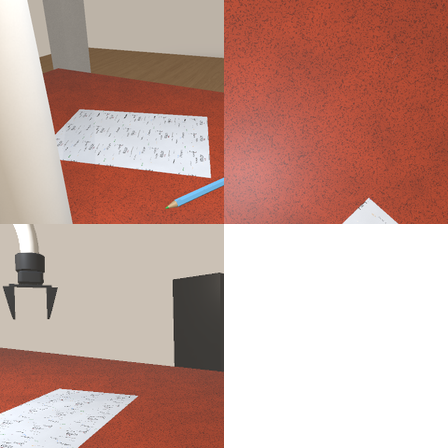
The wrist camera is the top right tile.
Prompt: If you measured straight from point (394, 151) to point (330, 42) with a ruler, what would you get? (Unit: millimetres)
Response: 136

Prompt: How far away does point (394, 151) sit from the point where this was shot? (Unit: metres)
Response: 0.302

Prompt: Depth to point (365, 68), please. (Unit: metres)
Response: 0.294

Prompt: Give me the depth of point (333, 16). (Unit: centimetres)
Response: 28.9

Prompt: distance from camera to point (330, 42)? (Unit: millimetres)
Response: 291

